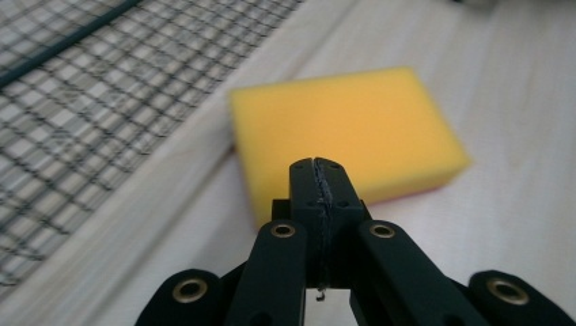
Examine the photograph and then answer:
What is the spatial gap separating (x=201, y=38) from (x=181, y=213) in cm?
12.9

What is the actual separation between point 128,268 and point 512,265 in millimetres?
190

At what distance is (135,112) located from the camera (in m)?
0.174

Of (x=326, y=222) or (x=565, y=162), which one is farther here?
(x=565, y=162)

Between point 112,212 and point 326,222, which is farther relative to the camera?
point 112,212

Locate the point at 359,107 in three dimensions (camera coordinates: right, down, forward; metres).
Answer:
(0.037, -0.029, 0.155)

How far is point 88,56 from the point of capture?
0.629 feet

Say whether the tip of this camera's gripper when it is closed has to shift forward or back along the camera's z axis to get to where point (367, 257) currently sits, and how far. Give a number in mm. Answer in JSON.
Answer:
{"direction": "back", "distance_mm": 48}

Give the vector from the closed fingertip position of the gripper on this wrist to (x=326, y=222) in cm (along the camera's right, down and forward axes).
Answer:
(0.0, 0.8, -3.8)

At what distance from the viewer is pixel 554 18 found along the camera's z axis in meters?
0.260

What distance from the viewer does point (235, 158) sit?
16.6 cm

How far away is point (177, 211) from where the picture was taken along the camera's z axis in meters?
0.149

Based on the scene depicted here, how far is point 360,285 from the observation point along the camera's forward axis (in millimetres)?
71

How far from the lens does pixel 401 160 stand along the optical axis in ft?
0.465

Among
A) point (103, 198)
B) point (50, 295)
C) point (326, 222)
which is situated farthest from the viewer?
point (103, 198)

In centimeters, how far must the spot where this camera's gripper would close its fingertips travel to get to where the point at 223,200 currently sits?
6.0

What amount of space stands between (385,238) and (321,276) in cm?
2.2

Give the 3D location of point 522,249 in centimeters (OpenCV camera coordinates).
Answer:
(12.5, 4.6, 15.6)

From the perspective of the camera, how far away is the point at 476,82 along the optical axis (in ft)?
0.698

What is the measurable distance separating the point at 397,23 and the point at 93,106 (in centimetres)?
22.8

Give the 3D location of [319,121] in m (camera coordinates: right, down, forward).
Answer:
(0.015, -0.020, 0.143)

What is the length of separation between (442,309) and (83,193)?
164 millimetres

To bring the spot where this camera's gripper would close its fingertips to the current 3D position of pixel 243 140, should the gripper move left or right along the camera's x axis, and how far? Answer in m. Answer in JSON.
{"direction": "left", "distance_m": 0.031}

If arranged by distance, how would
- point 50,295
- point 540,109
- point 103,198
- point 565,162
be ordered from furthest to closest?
point 540,109
point 565,162
point 103,198
point 50,295

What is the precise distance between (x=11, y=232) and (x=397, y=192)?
0.186 meters

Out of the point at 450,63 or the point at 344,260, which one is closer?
the point at 344,260

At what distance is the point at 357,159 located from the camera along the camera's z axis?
131mm
